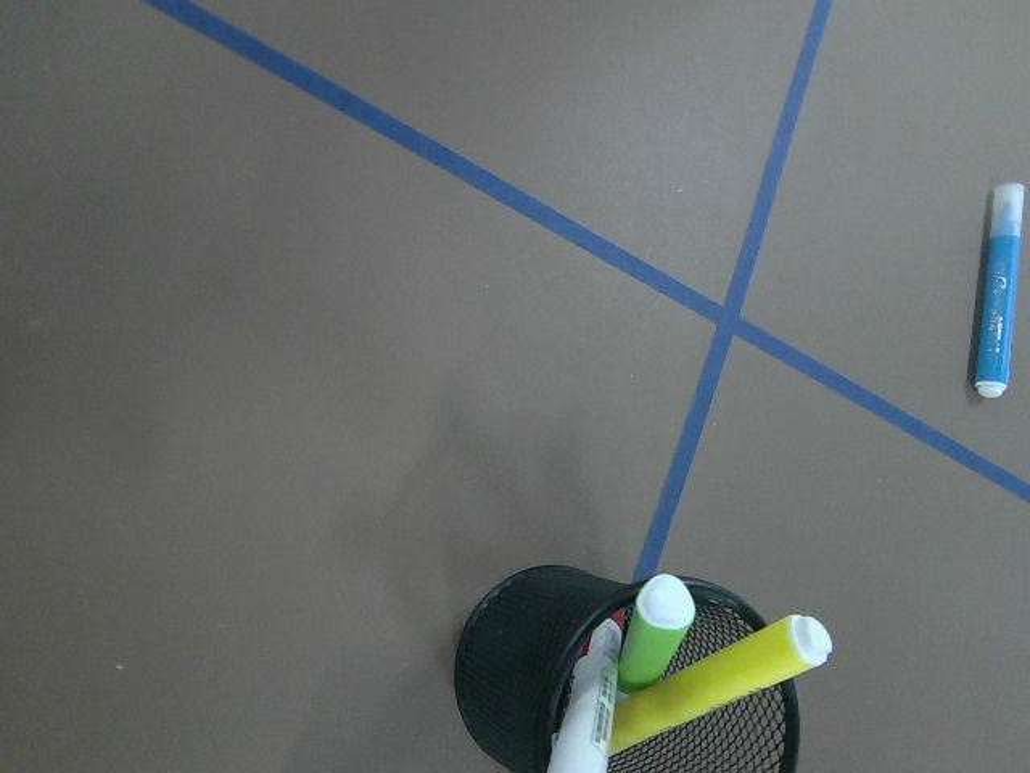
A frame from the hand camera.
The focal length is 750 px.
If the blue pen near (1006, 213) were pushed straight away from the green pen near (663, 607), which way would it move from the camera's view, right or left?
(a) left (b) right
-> b
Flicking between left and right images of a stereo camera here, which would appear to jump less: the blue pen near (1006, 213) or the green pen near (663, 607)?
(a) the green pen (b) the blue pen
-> b
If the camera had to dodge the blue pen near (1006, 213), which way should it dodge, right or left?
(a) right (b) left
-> b
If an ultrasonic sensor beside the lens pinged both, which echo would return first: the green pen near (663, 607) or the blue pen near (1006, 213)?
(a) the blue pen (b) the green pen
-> b
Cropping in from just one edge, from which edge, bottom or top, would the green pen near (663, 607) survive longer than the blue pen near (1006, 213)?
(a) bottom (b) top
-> b
